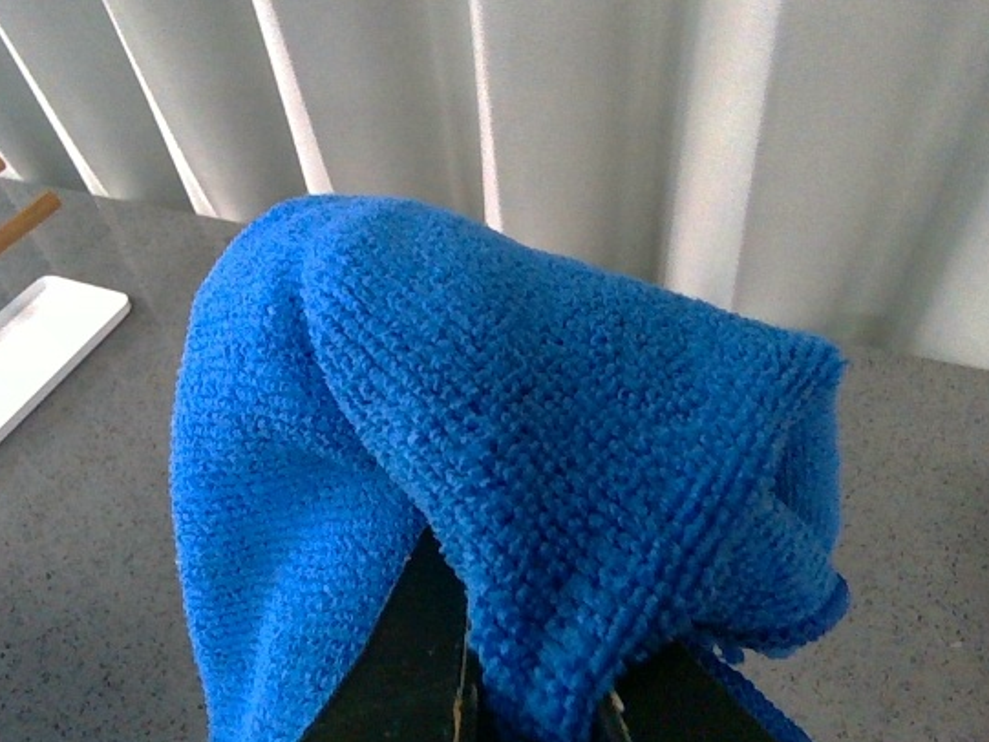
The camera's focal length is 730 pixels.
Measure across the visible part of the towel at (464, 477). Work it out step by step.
True span ~ 9.5 cm
Opposite edges: (170, 477), (838, 477)
Span in pixels = 838 - 170 = 668 px
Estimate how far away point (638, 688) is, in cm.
6.1
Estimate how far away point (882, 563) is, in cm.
36.2
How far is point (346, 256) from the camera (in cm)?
8.8
